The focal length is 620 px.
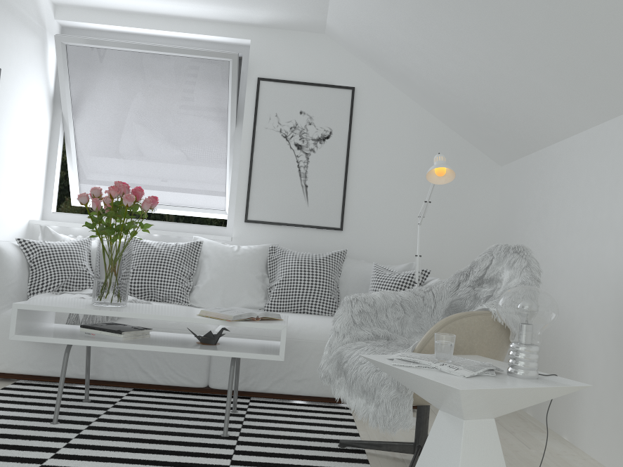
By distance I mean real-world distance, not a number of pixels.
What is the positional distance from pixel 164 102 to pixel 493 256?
9.42 ft

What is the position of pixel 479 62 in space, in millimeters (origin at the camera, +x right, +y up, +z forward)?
(923, 939, 3404)

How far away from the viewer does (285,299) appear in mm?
3944

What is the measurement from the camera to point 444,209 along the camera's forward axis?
4.61 m

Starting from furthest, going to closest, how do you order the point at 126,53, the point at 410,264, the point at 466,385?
the point at 126,53
the point at 410,264
the point at 466,385

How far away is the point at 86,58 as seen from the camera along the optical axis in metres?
4.55

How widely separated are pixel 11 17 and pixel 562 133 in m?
3.41

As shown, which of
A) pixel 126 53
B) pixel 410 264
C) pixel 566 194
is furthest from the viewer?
pixel 126 53

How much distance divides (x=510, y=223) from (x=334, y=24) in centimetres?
185

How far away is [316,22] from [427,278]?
199 cm

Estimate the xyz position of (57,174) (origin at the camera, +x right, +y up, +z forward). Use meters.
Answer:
(-1.90, 0.44, 4.73)

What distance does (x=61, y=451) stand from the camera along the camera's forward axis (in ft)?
7.90

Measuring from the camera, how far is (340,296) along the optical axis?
13.4ft

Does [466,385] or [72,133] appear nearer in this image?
[466,385]

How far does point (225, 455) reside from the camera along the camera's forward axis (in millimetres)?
2515

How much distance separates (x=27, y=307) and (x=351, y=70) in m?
2.87

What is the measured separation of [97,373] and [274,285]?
3.86 ft

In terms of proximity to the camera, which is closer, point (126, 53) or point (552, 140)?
point (552, 140)

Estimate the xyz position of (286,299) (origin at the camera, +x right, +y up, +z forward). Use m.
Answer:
(-0.15, -0.42, 3.94)

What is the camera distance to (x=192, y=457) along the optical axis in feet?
8.07

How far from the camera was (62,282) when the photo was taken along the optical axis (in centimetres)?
379

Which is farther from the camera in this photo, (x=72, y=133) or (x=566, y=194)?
(x=72, y=133)

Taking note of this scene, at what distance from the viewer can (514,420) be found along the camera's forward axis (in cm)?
352
